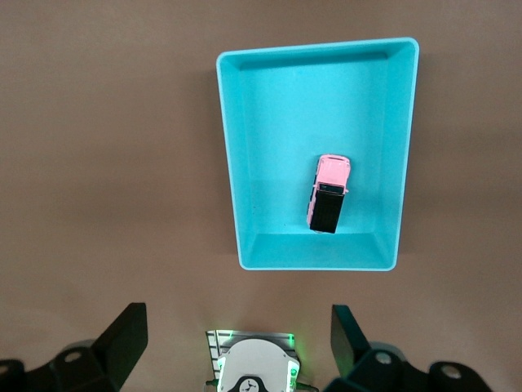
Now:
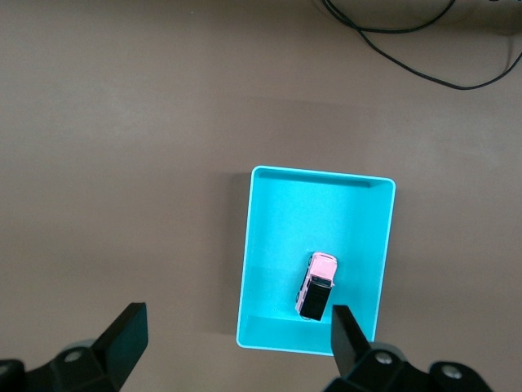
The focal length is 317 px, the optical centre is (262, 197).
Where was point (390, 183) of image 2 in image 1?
[411, 45]
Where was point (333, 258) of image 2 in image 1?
[345, 159]
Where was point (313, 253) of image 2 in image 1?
[320, 156]
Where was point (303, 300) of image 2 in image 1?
[312, 212]
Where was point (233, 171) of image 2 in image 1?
[207, 66]
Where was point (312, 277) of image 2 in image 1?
[320, 185]
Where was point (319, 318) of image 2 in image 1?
[333, 231]
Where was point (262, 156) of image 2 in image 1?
[239, 40]
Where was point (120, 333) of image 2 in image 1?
on the gripper
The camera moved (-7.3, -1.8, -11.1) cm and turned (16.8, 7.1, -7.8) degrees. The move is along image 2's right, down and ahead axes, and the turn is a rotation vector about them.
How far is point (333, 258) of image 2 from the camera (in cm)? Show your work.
Same point in image 1: (345, 159)
Lens distortion: small
With the camera's turn undone = (345, 159) rotated by (-16.8, -7.1, 7.8) degrees = (303, 261)
Parallax in x = 303 - 333 = -30 px
Pixels from centre = 303 - 262 = 41 px
Depth = (focal length · move right - pixels from centre · move ahead) / parallax = (317 · (-7.3) - 41 · (-11.1)) / (-30) = (-2314.1 - (-455.1)) / (-30) = -1859 / (-30) = 62.0 cm
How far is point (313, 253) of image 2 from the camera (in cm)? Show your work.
Same point in image 1: (320, 156)
Lens distortion: small
With the camera's turn undone = (320, 156) rotated by (-16.8, -7.1, 7.8) degrees = (279, 255)
Parallax in x = 279 - 313 = -34 px
Pixels from centre = 279 - 262 = 17 px
Depth = (focal length · move right - pixels from centre · move ahead) / parallax = (317 · (-7.3) - 17 · (-11.1)) / (-34) = (-2314.1 - (-188.7)) / (-34) = -2125.4 / (-34) = 62.5 cm
